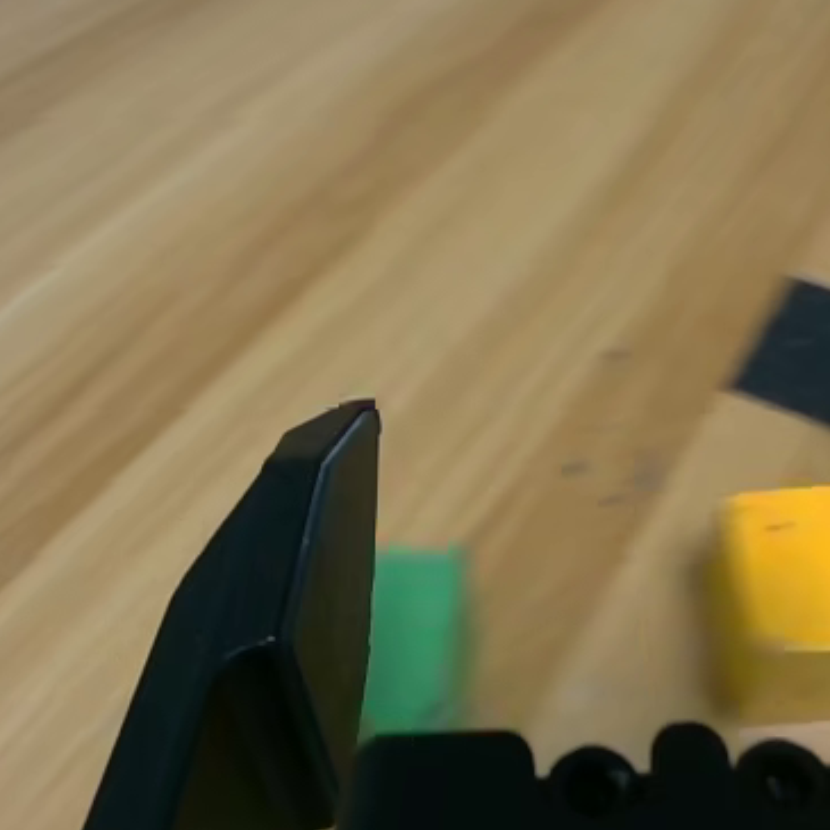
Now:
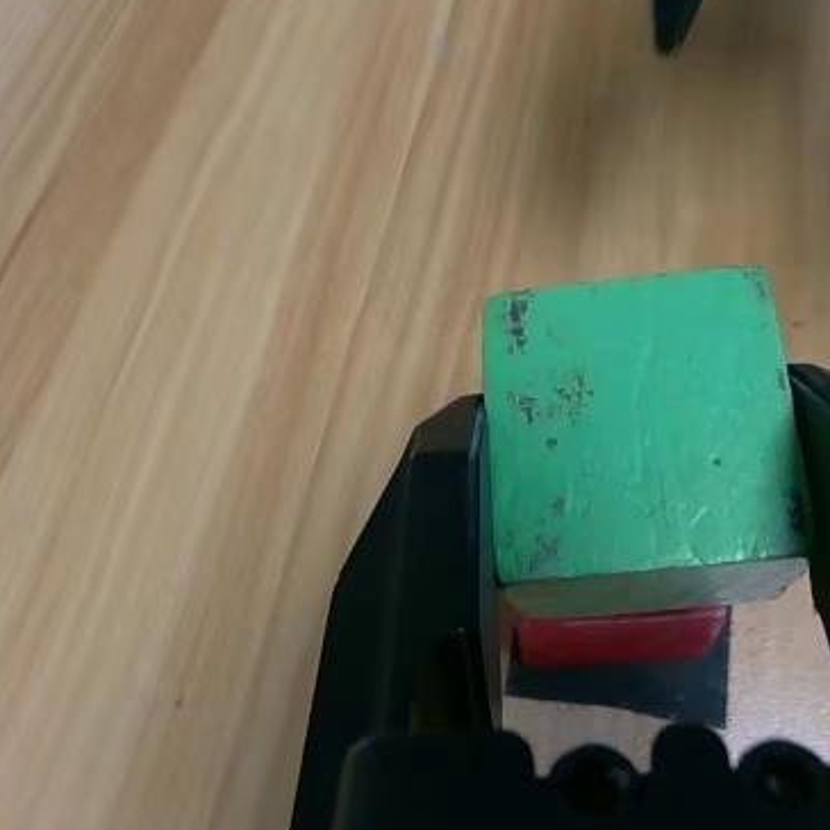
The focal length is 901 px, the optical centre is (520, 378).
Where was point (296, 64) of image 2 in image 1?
[675, 20]
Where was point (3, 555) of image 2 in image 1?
[403, 229]
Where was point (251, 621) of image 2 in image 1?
[554, 306]
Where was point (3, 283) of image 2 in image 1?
[443, 92]
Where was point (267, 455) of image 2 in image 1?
[591, 224]
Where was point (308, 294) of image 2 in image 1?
[645, 146]
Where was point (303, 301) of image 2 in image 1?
[641, 149]
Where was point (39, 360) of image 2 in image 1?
[455, 137]
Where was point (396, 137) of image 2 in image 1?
[735, 75]
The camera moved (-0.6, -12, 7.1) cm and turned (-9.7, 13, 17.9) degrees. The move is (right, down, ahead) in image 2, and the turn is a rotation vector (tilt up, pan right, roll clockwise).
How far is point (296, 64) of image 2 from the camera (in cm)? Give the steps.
Match in image 1: (675, 20)
Lens distortion: small
With the camera's turn undone = (675, 20) rotated by (9.7, -13, -17.9) degrees = (323, -171)
Disparity in y = -171 - 64 = -235 px
Pixels from centre = -171 - 378 = -549 px
Depth = (focal length × move down - pixels from centre × move ahead) / disparity = (901 × (-12) - (-549) × 7.1) / (-235) = (-10812 - (-3897.9)) / (-235) = -6914.1 / (-235) = 29.4 cm
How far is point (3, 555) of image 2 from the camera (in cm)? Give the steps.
Match in image 1: (403, 229)
Lens distortion: small
With the camera's turn undone = (403, 229) rotated by (9.7, -13, -17.9) degrees = (107, 136)
Disparity in y = 136 - 555 = -419 px
Pixels from centre = 136 - 378 = -242 px
Depth = (focal length × move down - pixels from centre × move ahead) / disparity = (901 × (-12) - (-242) × 7.1) / (-419) = (-10812 - (-1718.2)) / (-419) = -9093.8 / (-419) = 21.7 cm
